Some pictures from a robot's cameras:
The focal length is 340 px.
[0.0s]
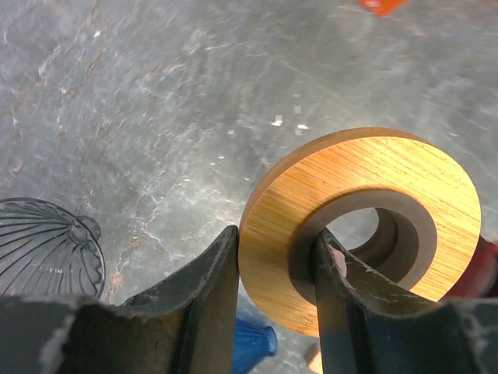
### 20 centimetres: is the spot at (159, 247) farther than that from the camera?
Yes

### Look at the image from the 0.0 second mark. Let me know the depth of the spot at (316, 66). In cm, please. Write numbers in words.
Thirty-two centimetres

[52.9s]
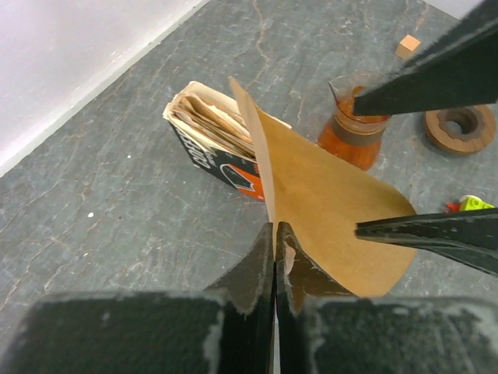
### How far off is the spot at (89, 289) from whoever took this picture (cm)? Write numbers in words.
Forty-five centimetres

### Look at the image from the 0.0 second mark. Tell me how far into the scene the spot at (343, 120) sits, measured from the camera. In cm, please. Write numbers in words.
Thirty-three centimetres

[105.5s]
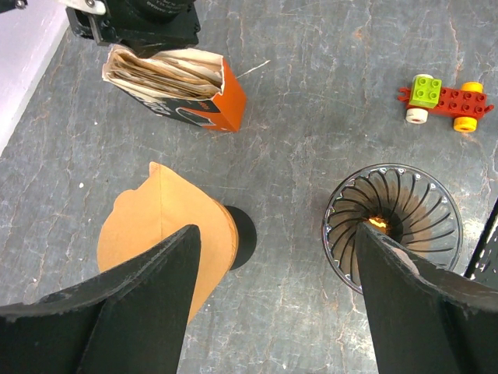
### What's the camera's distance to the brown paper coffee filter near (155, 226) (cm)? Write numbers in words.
Twenty-nine centimetres

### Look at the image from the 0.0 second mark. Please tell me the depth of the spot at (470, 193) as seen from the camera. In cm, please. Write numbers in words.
Twelve centimetres

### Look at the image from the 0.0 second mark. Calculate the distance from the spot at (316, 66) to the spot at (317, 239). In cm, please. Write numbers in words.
Twenty-four centimetres

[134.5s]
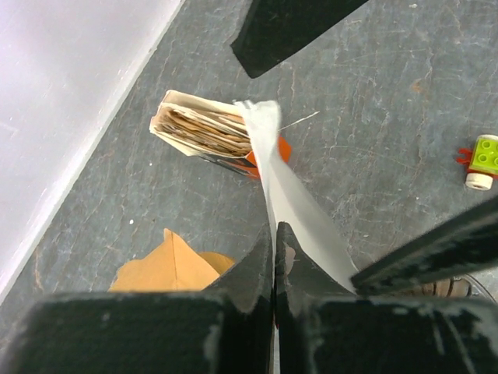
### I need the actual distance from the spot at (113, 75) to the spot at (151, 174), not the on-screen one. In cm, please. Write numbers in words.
Twenty centimetres

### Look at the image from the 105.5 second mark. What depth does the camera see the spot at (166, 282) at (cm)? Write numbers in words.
Eleven centimetres

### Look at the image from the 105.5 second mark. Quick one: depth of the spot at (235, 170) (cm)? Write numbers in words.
Forty-nine centimetres

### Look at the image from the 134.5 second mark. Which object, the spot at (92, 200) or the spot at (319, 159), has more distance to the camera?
The spot at (92, 200)

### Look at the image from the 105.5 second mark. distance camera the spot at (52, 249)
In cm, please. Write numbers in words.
Fifty-four centimetres

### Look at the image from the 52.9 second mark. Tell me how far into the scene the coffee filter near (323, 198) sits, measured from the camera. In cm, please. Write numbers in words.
Fifteen centimetres

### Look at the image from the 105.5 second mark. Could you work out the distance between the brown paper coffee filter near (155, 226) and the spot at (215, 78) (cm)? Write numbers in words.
Nineteen centimetres

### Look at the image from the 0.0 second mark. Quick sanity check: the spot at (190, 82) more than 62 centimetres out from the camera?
No

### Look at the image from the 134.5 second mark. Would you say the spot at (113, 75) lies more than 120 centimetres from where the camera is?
No

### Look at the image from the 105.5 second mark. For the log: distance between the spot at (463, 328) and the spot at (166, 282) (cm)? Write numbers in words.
Eight centimetres

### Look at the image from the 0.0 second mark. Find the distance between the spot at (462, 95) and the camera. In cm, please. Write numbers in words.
Thirty-two centimetres

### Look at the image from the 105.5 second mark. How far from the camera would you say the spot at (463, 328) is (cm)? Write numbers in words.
Six centimetres

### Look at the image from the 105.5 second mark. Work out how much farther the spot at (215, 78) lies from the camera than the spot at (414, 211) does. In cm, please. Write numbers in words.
Ten centimetres

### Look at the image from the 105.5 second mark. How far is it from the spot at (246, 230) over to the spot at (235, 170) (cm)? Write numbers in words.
Nine centimetres

